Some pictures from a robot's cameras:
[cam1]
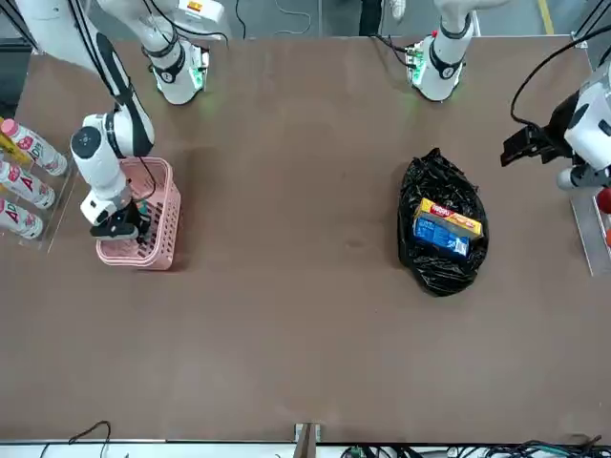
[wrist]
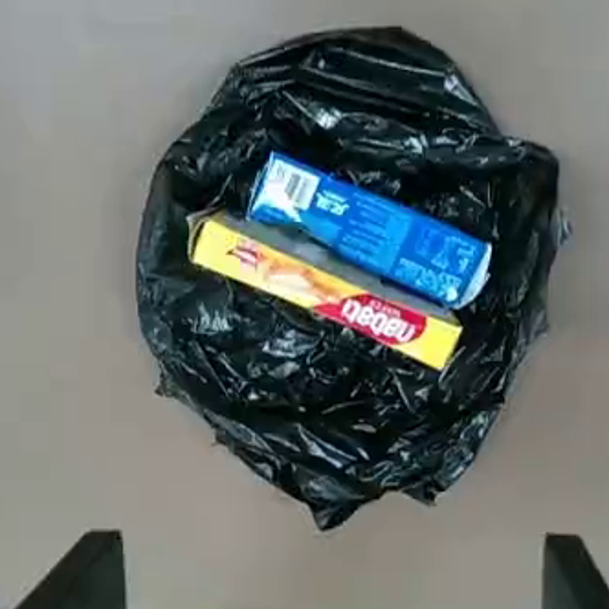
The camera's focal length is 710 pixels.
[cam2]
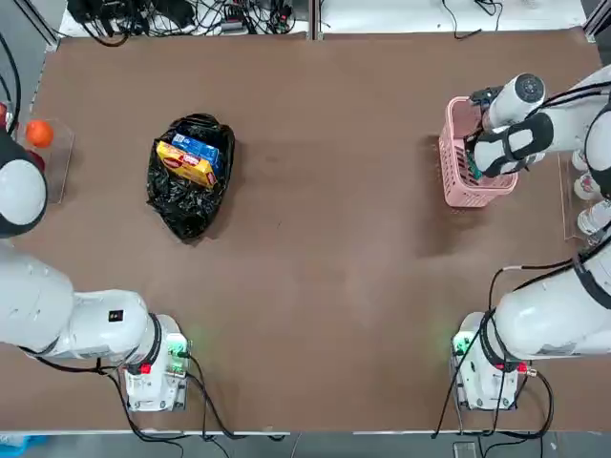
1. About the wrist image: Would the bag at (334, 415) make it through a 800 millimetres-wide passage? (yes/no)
yes
